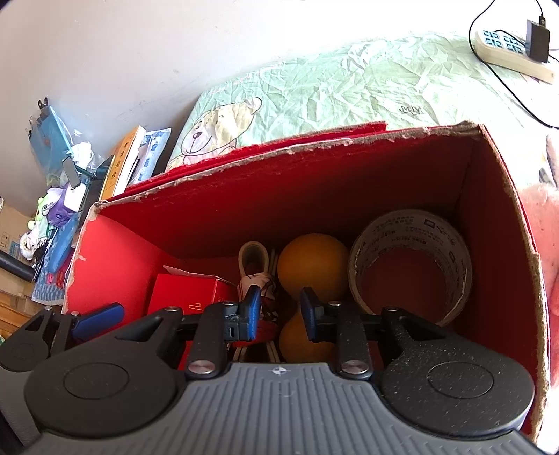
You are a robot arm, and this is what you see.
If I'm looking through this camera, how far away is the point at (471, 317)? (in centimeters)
In camera coordinates, the point at (471, 317) has a depth of 12.3 cm.
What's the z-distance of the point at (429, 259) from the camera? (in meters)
From where the picture was taken, the point at (429, 259) is about 0.188 m away.
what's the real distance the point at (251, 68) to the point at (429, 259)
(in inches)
Measured in 3D, the distance from the point at (251, 68) to the point at (429, 259) is 19.0 in.
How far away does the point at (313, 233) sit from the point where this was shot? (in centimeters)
Seen from the camera, the point at (313, 233) lies at a depth of 19.0 cm.
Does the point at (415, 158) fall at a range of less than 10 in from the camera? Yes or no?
yes
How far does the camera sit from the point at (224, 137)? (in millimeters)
The camera is separated from the point at (224, 137) by 375 mm.
